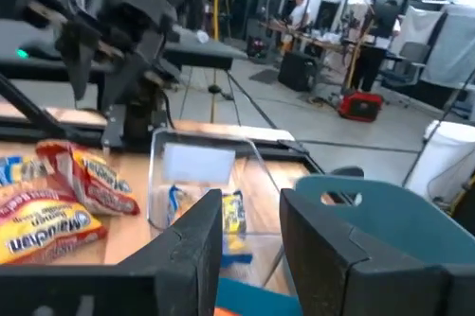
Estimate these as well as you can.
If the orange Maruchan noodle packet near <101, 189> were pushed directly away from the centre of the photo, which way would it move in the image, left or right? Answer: left
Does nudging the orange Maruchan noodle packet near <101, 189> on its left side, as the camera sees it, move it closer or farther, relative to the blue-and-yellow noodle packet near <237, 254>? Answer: closer
